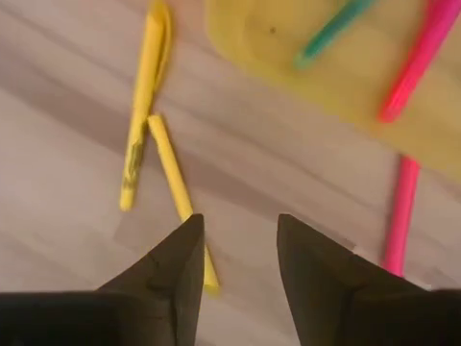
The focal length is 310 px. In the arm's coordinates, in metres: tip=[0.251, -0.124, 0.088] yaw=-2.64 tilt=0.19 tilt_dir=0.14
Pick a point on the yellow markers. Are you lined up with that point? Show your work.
Yellow markers: pixel (140, 126)
Going straight down, the gripper lands at: (256, 159)
Error right in the image ≈ -0.075 m
Error up in the image ≈ 0.021 m
Image right, in the arm's axes = (cos(yaw), sin(yaw)) = (cos(-2.64), sin(-2.64)) = (-0.877, -0.481)
Image up, in the arm's axes = (-sin(yaw), cos(yaw)) = (0.481, -0.877)
Move = error right · image right + error up · image up = -0.075 · (-0.877, -0.481) + 0.021 · (0.481, -0.877) = (0.076, 0.018) m
Target = tip + move = (0.251, -0.124) + (0.076, 0.018) = (0.327, -0.106) m
Distance to move = √(0.076² + 0.018²) = 0.078 m
Lined up (within 0.02 m)? 0.078 ≥ 0.02, so no
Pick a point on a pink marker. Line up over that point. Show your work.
Pink marker: pixel (400, 216)
Going straight down, the gripper lands at: (256, 159)
Error right in the image ≈ 0.094 m
Error up in the image ≈ -0.033 m
Image right, in the arm's axes = (cos(yaw), sin(yaw)) = (cos(-2.64), sin(-2.64)) = (-0.877, -0.481)
Image up, in the arm's axes = (-sin(yaw), cos(yaw)) = (0.481, -0.877)
Move = error right · image right + error up · image up = 0.094 · (-0.877, -0.481) + (-0.033) · (0.481, -0.877) = (-0.098, -0.016) m
Target = tip + move = (0.251, -0.124) + (-0.098, -0.016) = (0.153, -0.140) m
Distance to move = √((-0.098)² + (-0.016)²) = 0.099 m
Already lined up (within 0.02 m)? 0.099 ≥ 0.02, so no
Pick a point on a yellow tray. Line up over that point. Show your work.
Yellow tray: pixel (360, 96)
Going straight down, the gripper lands at: (256, 159)
Error right in the image ≈ 0.059 m
Error up in the image ≈ 0.042 m
Image right, in the arm's axes = (cos(yaw), sin(yaw)) = (cos(-2.64), sin(-2.64)) = (-0.877, -0.481)
Image up, in the arm's axes = (-sin(yaw), cos(yaw)) = (0.481, -0.877)
Move = error right · image right + error up · image up = 0.059 · (-0.877, -0.481) + 0.042 · (0.481, -0.877) = (-0.032, -0.065) m
Target = tip + move = (0.251, -0.124) + (-0.032, -0.065) = (0.219, -0.189) m
Distance to move = √((-0.032)² + (-0.065)²) = 0.072 m
Already lined up (within 0.02 m)? 0.072 ≥ 0.02, so no
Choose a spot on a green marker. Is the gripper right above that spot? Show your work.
Green marker: pixel (336, 28)
Going straight down, the gripper lands at: (256, 159)
Error right in the image ≈ 0.042 m
Error up in the image ≈ 0.079 m
Image right, in the arm's axes = (cos(yaw), sin(yaw)) = (cos(-2.64), sin(-2.64)) = (-0.877, -0.481)
Image up, in the arm's axes = (-sin(yaw), cos(yaw)) = (0.481, -0.877)
Move = error right · image right + error up · image up = 0.042 · (-0.877, -0.481) + 0.079 · (0.481, -0.877) = (0.001, -0.089) m
Target = tip + move = (0.251, -0.124) + (0.001, -0.089) = (0.252, -0.213) m
Distance to move = √(0.001² + (-0.089)²) = 0.089 m
Lined up (within 0.02 m)? 0.089 ≥ 0.02, so no
